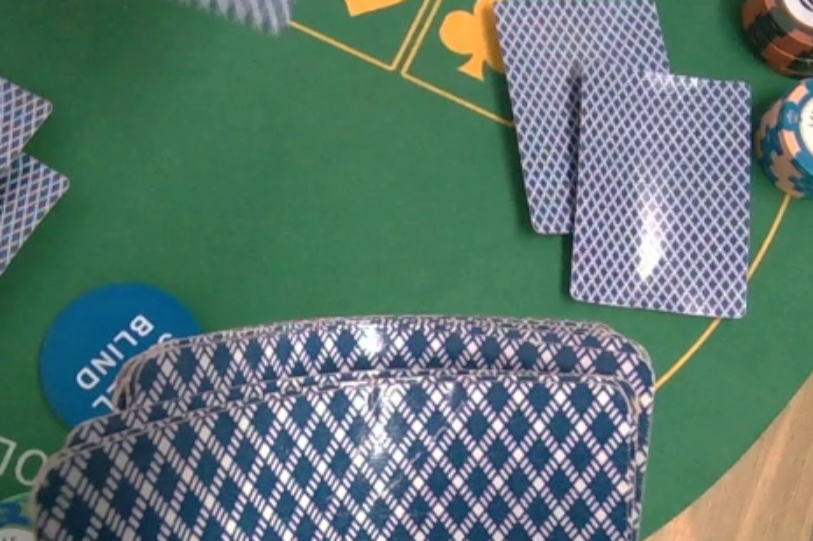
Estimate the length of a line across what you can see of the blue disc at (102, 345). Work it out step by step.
True span ≈ 4.6 cm
Edge pixels: (45, 396), (164, 292)
Span in pixels = √((164 − 45)² + (396 − 292)²) = 158 px
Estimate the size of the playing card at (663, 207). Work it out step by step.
True span ≈ 8.2 cm
Edge pixels: (657, 309), (671, 75)
Span in pixels = √((671 − 657)² + (309 − 75)²) = 234 px
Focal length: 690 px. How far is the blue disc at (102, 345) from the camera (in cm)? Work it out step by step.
Distance from the camera = focal length × true span / span in pixels = 690 × 4.6 / 158 = 20.1 cm
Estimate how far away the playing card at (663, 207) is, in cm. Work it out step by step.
Distance from the camera = focal length × true span / span in pixels = 690 × 8.2 / 234 = 24.2 cm
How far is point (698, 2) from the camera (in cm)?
24.9
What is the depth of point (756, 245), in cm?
23.7
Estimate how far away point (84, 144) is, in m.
0.22
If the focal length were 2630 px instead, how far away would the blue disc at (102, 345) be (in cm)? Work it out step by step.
Distance from the camera = focal length × true span / span in pixels = 2630 × 4.6 / 158 = 76.6 cm
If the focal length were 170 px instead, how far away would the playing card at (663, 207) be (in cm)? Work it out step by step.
Distance from the camera = focal length × true span / span in pixels = 170 × 8.2 / 234 = 6.0 cm
